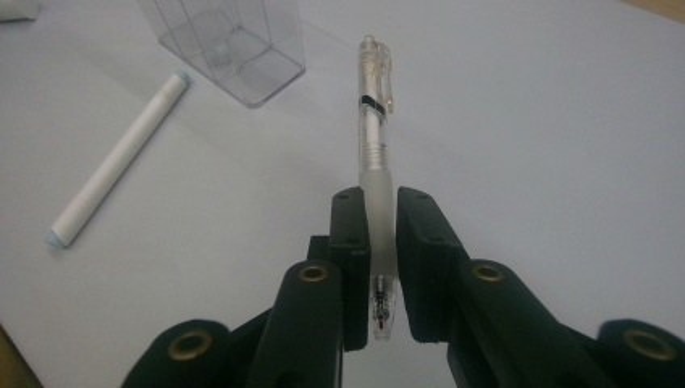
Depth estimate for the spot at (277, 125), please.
253mm
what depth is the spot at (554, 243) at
206mm
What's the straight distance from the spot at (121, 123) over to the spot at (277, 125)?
114mm
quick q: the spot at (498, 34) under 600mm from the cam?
yes
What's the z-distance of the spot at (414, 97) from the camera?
266mm
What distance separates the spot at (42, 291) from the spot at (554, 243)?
292mm
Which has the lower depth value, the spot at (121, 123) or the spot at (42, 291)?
the spot at (42, 291)
